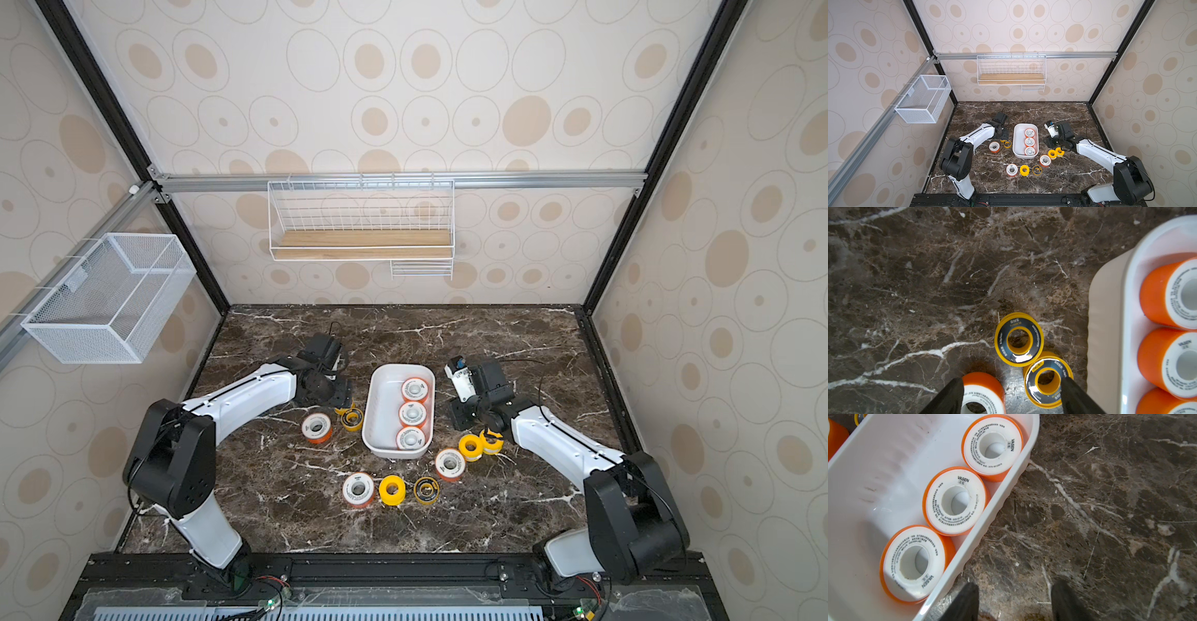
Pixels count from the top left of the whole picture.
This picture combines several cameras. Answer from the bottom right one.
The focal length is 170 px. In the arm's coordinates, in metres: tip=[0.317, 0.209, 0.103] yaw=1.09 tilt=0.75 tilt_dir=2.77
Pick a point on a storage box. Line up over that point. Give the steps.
Storage box: at (884, 449)
Going straight down, the gripper lands at: (1024, 568)
Error right in the image: about -0.161 m
Error up in the image: about 0.122 m
Image right, in the arm's axes = (cos(yaw), sin(yaw)) = (cos(1.09), sin(1.09)) = (0.462, 0.887)
Image up, in the arm's axes = (-sin(yaw), cos(yaw)) = (-0.887, 0.462)
Move = error right * image right + error up * image up = -0.161 * (0.462, 0.887) + 0.122 * (-0.887, 0.462) = (-0.183, -0.086) m
Goal = tip + move = (0.317, 0.209) + (-0.183, -0.086) = (0.134, 0.123) m
Distance to move = sqrt((-0.183)^2 + (-0.086)^2) = 0.202 m
Lined up before the move (within 0.02 m)? 0.202 >= 0.02, so no
